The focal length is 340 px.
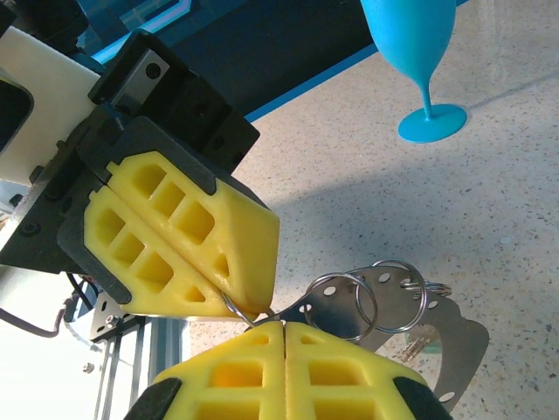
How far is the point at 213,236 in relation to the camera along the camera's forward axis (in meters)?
0.100

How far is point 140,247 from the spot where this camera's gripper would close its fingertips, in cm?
5.5

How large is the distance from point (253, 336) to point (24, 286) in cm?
64.1

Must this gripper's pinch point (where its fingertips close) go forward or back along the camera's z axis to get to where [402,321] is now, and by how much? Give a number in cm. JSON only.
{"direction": "forward", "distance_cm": 2.8}

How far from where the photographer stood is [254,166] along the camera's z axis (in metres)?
0.512

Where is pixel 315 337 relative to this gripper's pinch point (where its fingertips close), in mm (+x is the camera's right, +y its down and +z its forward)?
(7, -5, -12)

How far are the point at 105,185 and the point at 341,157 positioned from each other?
35.3 cm

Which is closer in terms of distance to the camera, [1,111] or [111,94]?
[1,111]

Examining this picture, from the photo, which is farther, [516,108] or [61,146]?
[516,108]

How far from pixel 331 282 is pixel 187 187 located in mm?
56

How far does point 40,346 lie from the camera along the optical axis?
0.418m

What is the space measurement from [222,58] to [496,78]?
448 mm

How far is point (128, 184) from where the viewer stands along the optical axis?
110mm

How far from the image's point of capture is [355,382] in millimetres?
71

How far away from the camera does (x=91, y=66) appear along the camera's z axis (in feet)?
0.577

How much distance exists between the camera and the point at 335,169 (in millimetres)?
419

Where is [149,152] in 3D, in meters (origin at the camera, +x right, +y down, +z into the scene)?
(-0.042, -0.019, 0.109)

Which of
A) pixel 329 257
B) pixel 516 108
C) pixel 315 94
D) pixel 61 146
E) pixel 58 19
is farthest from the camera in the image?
pixel 315 94

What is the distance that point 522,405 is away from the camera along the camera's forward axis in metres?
0.188

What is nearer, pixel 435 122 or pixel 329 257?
pixel 329 257

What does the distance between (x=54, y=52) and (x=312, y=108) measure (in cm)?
48.1

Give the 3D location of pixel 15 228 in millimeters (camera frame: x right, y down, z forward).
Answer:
(-95, 5, 121)

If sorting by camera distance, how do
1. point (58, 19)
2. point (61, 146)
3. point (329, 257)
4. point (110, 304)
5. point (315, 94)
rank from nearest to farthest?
point (61, 146), point (58, 19), point (329, 257), point (110, 304), point (315, 94)

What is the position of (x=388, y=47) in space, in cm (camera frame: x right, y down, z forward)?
(10.4, -16.0, 32.9)

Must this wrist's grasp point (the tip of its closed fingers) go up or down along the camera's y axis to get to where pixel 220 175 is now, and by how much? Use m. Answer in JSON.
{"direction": "up", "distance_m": 0.047}

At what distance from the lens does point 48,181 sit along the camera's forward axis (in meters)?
0.121

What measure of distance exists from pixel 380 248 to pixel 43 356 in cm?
40.9
